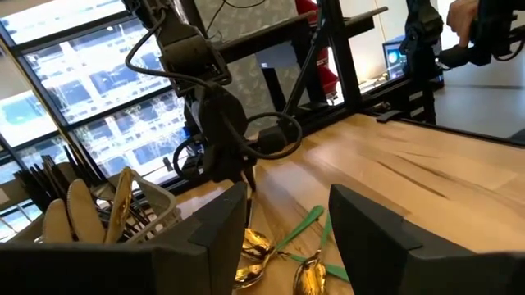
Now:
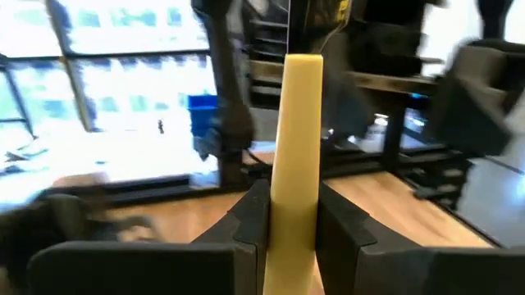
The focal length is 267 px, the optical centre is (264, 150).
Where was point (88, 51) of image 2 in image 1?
[81, 118]
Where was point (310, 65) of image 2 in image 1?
moved
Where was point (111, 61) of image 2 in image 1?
[105, 119]
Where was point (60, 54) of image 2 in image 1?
[56, 128]
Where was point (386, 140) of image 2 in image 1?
[344, 86]
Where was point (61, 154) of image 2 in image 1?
hidden
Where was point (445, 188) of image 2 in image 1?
[415, 111]
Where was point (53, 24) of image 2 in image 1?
[44, 105]
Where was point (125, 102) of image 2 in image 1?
[128, 152]
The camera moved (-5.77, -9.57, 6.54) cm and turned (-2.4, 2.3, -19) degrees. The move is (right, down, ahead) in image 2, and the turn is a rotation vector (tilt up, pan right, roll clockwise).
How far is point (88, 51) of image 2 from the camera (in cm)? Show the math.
In image 1: (81, 118)
Lens distortion: small
With the camera's turn undone = (81, 118) rotated by (2.4, -2.3, 19) degrees = (86, 44)
Parallax in y = 44 - 51 = -7 px, too small to triangulate
Depth ≈ 260.0 cm
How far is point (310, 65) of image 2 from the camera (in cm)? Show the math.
In image 1: it moved, so can't triangulate
Depth ≈ 9.3 cm
